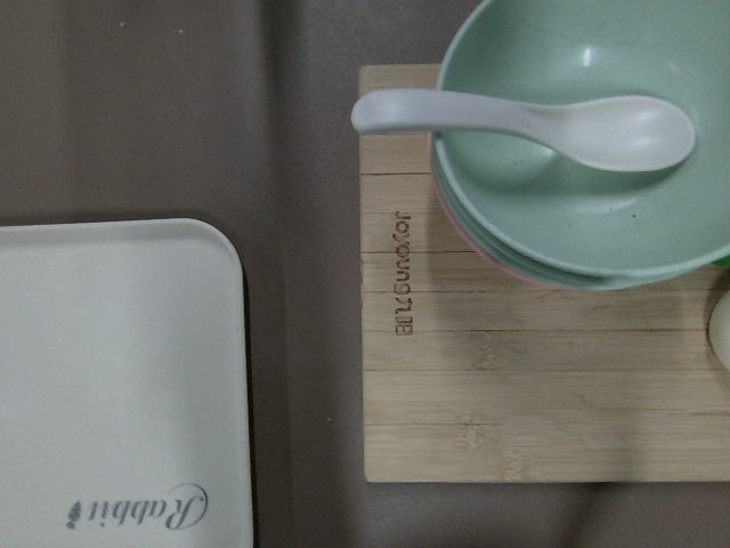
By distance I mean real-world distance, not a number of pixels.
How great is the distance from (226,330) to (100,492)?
4.96 inches

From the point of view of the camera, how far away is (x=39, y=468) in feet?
1.061

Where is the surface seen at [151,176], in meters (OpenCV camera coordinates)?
(-0.132, -0.059, 0.325)

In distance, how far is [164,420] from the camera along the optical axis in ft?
1.053

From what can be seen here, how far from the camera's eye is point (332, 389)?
318 millimetres

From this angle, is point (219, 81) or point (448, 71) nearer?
point (448, 71)

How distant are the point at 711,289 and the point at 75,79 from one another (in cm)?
39.7

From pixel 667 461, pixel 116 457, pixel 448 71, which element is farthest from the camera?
pixel 116 457

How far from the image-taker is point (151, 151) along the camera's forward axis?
12.79 inches

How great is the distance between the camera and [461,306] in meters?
0.299

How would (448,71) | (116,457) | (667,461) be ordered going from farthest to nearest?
(116,457)
(667,461)
(448,71)

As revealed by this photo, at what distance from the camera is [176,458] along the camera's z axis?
1.051ft

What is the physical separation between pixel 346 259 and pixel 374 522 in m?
0.159

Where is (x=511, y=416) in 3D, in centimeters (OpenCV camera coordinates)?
(8.2, 8.1, 29.8)

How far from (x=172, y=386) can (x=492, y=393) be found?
190mm

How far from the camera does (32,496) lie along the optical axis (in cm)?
32.3

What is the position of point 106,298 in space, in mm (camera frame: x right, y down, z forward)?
(-159, 16, 323)

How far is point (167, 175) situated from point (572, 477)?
297 millimetres

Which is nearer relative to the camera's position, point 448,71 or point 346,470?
point 448,71

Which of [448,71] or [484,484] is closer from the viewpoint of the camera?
[448,71]

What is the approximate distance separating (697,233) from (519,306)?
0.378 ft

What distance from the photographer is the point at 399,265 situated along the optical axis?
0.301 metres

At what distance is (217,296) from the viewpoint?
1.051 ft
